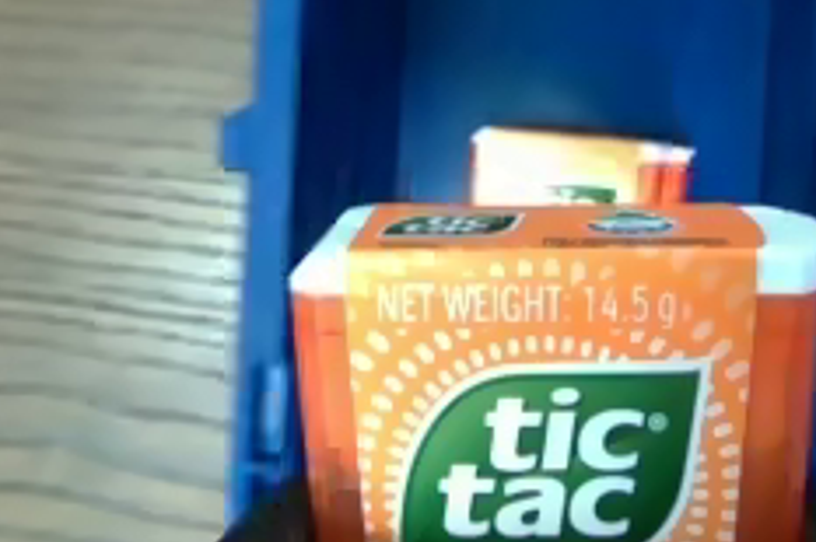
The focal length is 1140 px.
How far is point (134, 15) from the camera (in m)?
0.261
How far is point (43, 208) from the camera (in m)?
0.260
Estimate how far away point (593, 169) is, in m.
0.204
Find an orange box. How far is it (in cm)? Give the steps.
Pixel: (555, 354)
Edges: (313, 480), (803, 480)
Size in pixels = 803 - 313 = 490 px
Physical size ≈ 3.5 cm
Distance = focal length * physical size / size in pixels = 1140 * 3.5 / 490 = 8.1 cm
